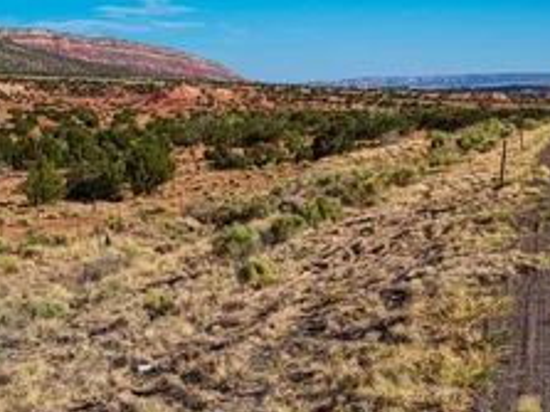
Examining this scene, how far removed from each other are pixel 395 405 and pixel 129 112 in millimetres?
62074

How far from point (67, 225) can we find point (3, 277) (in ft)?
23.5

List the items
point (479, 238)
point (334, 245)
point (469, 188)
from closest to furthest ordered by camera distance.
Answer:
point (479, 238) → point (334, 245) → point (469, 188)

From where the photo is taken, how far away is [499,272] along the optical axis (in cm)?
1081

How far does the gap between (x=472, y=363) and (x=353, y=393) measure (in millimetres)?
1082

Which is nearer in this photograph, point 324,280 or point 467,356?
point 467,356

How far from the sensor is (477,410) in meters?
6.30

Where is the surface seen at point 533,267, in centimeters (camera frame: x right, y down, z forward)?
(355, 86, 1097)

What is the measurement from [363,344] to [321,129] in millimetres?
40630

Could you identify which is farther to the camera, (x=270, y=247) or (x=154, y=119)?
(x=154, y=119)

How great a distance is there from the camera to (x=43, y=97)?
8304 cm

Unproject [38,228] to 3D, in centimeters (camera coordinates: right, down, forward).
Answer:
(-691, 57, 2631)

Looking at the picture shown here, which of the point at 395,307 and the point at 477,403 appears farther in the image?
the point at 395,307

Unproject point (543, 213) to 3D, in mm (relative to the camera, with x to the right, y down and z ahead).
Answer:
(5201, 170, 15359)

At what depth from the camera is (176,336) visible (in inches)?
488

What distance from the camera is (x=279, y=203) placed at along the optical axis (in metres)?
25.0

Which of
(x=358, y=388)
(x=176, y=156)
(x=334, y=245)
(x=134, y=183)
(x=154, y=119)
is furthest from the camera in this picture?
(x=154, y=119)

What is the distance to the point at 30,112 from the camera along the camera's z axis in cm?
6604

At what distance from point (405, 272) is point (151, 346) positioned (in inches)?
149

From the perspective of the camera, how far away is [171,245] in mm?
22303

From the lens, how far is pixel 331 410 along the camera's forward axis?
7245 mm

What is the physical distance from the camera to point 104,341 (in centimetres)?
1307

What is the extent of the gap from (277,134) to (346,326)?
38.6 m
